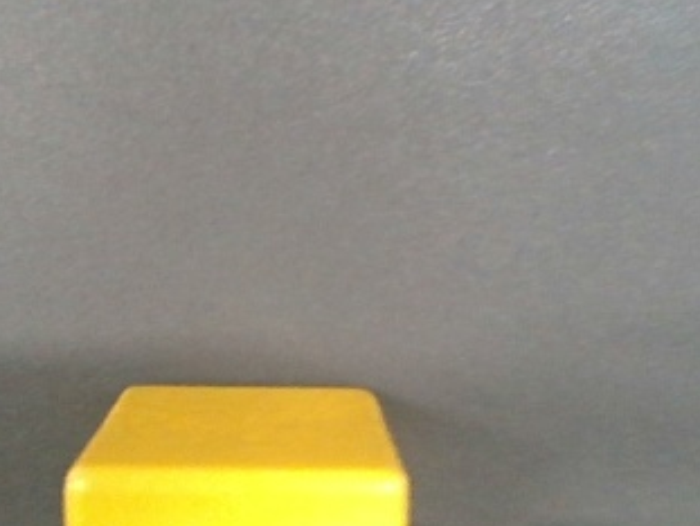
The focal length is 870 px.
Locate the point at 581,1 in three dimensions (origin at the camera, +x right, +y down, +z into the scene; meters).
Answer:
(0.044, -0.051, 0.175)

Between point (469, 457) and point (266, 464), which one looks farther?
point (469, 457)

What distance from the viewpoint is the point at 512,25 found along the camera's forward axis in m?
0.17

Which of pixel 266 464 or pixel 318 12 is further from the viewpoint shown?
pixel 318 12

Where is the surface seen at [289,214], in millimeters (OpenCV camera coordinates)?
(-12, -10, 172)

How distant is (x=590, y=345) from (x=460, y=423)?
0.03 m

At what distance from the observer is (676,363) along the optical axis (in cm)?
18.3

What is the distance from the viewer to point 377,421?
0.501 feet

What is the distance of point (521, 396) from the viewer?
0.18 metres

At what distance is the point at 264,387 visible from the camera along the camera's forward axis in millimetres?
174

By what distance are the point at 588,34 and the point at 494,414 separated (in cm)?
7.7

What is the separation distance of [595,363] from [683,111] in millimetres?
52

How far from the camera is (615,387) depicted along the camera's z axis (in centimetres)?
18.2

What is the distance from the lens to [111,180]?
0.17 metres

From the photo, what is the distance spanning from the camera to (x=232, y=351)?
0.17 meters

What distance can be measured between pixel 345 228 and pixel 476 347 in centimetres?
3.6

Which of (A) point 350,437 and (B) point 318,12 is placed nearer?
(A) point 350,437

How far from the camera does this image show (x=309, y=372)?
0.574ft

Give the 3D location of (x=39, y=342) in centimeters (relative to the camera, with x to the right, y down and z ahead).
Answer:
(-6.2, 1.6, 16.9)

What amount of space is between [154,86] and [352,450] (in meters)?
0.08

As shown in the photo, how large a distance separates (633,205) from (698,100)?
0.078 feet
